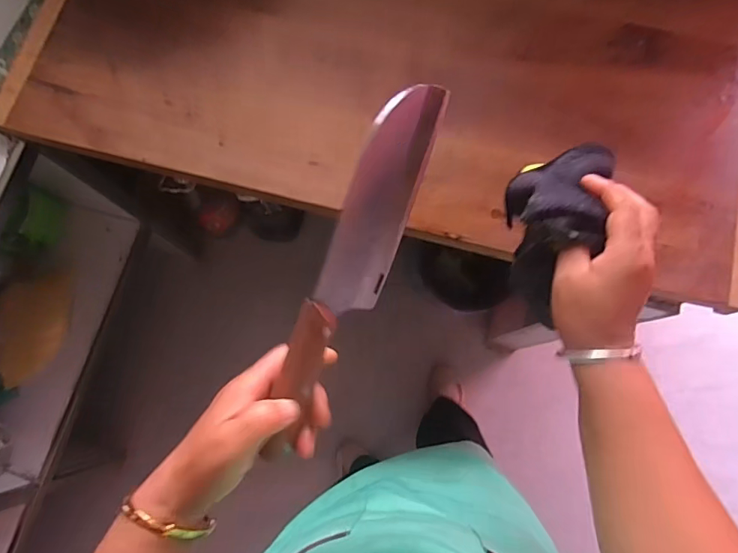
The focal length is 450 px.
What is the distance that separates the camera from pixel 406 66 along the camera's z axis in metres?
0.598

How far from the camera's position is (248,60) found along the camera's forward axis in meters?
0.609

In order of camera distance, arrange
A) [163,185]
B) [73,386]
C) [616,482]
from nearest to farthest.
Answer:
1. [616,482]
2. [73,386]
3. [163,185]

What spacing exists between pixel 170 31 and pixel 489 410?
3.551 ft

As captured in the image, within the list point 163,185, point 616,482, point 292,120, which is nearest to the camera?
point 616,482

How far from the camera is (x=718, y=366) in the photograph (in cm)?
125.3

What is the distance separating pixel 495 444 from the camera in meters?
1.175

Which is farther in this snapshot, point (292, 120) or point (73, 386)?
point (73, 386)

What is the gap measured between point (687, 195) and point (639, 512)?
43.2cm

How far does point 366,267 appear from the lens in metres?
0.328

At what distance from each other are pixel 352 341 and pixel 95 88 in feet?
2.558

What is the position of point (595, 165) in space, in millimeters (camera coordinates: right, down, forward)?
(183, -91, 374)

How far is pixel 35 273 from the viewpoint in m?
0.909

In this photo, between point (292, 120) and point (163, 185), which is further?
point (163, 185)

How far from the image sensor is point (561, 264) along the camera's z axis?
1.156 feet

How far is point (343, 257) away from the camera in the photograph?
30.5cm

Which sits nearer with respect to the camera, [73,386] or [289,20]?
[289,20]

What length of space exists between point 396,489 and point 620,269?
39.7 centimetres

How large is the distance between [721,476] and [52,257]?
170.8 centimetres

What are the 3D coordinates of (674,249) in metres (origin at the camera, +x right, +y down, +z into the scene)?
(0.369, -0.032, 0.562)

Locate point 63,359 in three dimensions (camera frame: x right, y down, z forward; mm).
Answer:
(-636, 172, 897)

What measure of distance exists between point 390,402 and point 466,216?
0.751m

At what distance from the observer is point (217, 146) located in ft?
1.913
